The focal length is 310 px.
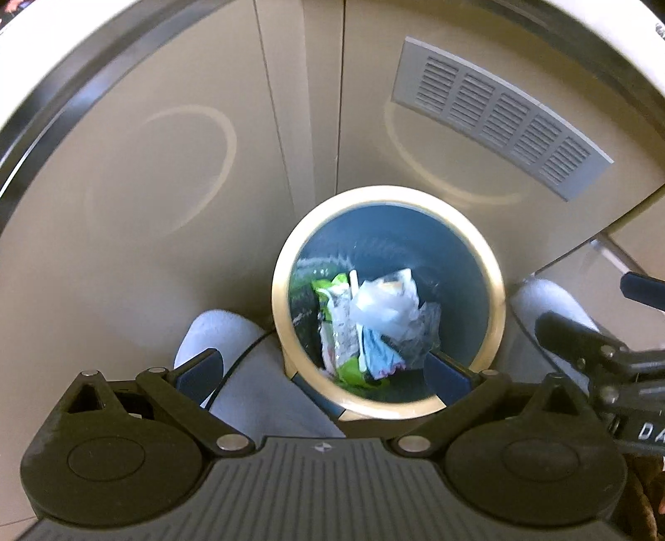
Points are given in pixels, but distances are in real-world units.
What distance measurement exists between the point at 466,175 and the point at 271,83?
0.838 feet

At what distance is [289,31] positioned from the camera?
0.241m

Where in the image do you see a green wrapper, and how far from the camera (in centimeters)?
[332, 291], 50.3 centimeters

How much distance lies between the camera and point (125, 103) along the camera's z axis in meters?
0.144

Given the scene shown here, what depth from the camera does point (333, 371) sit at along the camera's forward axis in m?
0.485

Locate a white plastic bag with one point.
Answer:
[386,303]

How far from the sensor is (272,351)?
1.072ft

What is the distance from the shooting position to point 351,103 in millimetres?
340

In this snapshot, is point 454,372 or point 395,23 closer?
point 454,372

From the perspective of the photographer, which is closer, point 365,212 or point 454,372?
point 454,372

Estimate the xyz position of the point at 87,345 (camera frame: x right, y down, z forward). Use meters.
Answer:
(-0.216, 0.061, 0.214)

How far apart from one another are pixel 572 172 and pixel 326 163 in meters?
0.368

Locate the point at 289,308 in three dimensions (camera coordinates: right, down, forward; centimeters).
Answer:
(-4.2, 3.4, 34.8)

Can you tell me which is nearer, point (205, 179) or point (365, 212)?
point (205, 179)

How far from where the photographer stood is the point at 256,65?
0.236 m

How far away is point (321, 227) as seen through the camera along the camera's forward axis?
0.385 m

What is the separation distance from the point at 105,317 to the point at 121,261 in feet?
0.187

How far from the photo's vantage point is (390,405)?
32.0cm

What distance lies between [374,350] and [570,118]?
43.8 cm
